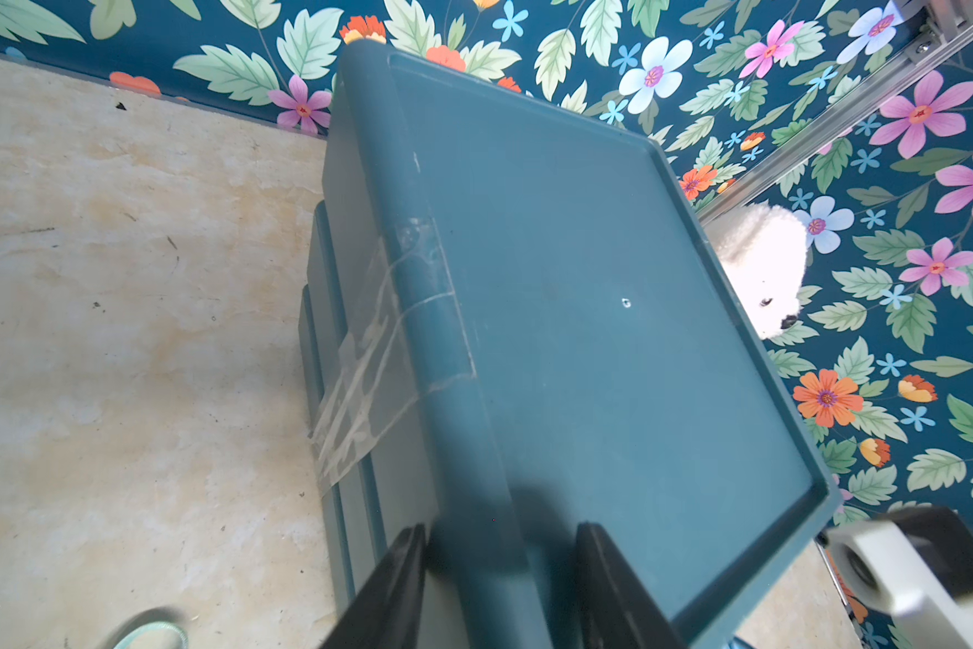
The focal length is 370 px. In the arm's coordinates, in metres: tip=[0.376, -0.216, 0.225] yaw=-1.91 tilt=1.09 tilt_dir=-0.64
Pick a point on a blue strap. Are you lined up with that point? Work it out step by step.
Blue strap: pixel (142, 629)
Going straight down, the gripper lands at: (505, 545)
Error right in the picture ~ -0.102 m
Error up in the picture ~ -0.029 m
Picture right, in the arm's axes = (cos(yaw), sin(yaw)) = (cos(-1.91), sin(-1.91)) = (-0.333, -0.943)
Picture up, in the arm's axes = (-sin(yaw), cos(yaw)) = (0.943, -0.333)
Move = error right * picture right + error up * picture up = -0.102 * (-0.333, -0.943) + (-0.029) * (0.943, -0.333) = (0.007, 0.106) m
Target = tip + move = (0.376, -0.216) + (0.007, 0.106) = (0.383, -0.110) m
Length of the move = sqrt(0.007**2 + 0.106**2) = 0.106 m
Lined up (within 0.02 m)? 0.106 >= 0.02, so no
